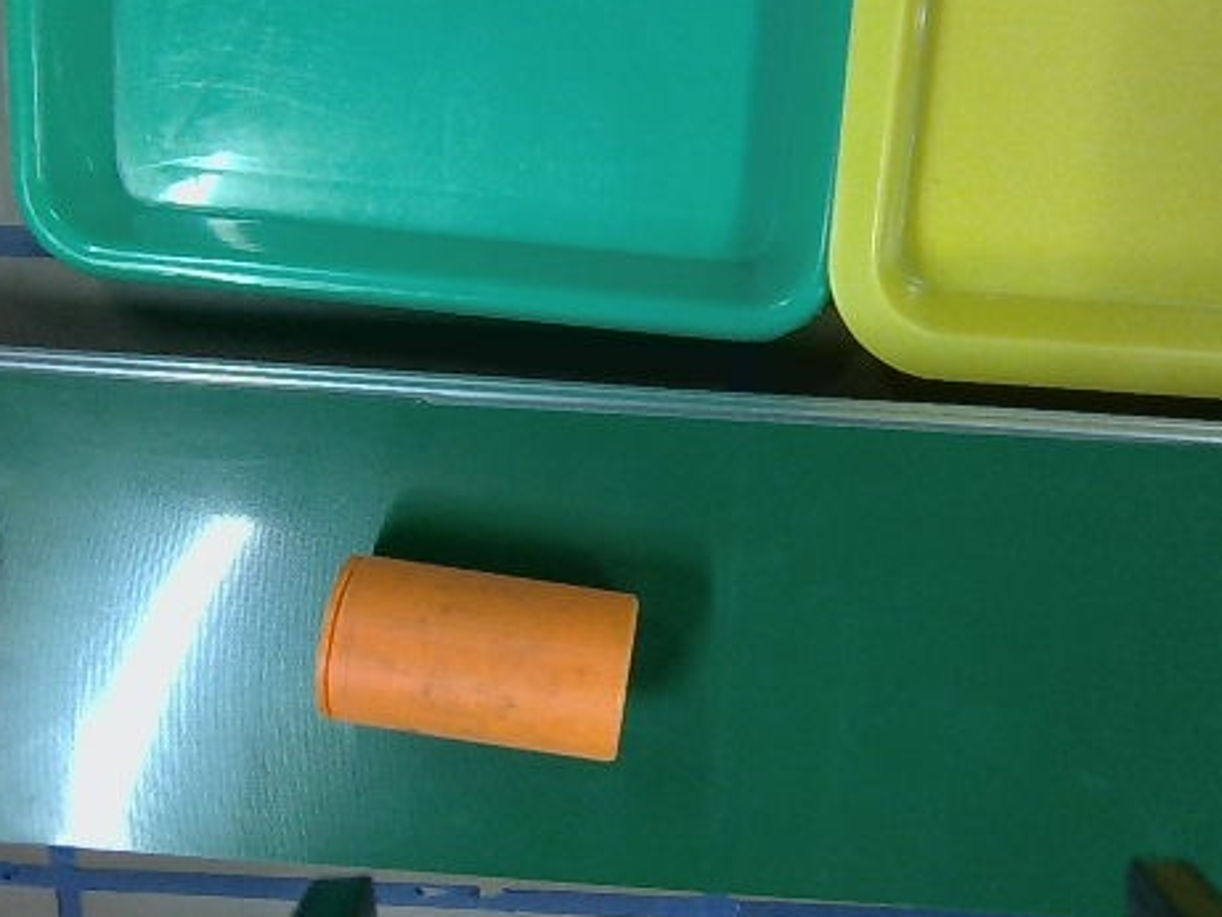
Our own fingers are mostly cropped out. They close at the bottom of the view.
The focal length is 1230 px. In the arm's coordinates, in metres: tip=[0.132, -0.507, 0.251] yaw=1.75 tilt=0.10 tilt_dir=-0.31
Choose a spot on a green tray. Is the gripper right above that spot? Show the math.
Green tray: at (438, 62)
Going straight down, the gripper lands at: (727, 528)
Error right in the picture ~ -0.086 m
Error up in the picture ~ 0.133 m
Picture right, in the arm's axes = (cos(yaw), sin(yaw)) = (cos(1.75), sin(1.75)) = (-0.178, 0.984)
Picture up, in the arm's axes = (-sin(yaw), cos(yaw)) = (-0.984, -0.178)
Move = error right * picture right + error up * picture up = -0.086 * (-0.178, 0.984) + 0.133 * (-0.984, -0.178) = (-0.116, -0.108) m
New position = tip + move = (0.132, -0.507) + (-0.116, -0.108) = (0.016, -0.615) m
Distance to move = sqrt((-0.116)**2 + (-0.108)**2) = 0.158 m
Lined up (within 0.02 m)? 0.158 >= 0.02, so no
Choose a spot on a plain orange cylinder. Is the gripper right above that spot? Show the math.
Plain orange cylinder: at (454, 653)
Going straight down, the gripper lands at: (727, 528)
Error right in the picture ~ -0.071 m
Error up in the picture ~ -0.023 m
Picture right, in the arm's axes = (cos(yaw), sin(yaw)) = (cos(1.75), sin(1.75)) = (-0.178, 0.984)
Picture up, in the arm's axes = (-sin(yaw), cos(yaw)) = (-0.984, -0.178)
Move = error right * picture right + error up * picture up = -0.071 * (-0.178, 0.984) + (-0.023) * (-0.984, -0.178) = (0.035, -0.066) m
New position = tip + move = (0.132, -0.507) + (0.035, -0.066) = (0.167, -0.573) m
Distance to move = sqrt(0.035**2 + (-0.066)**2) = 0.075 m
Lined up (within 0.02 m)? 0.075 >= 0.02, so no
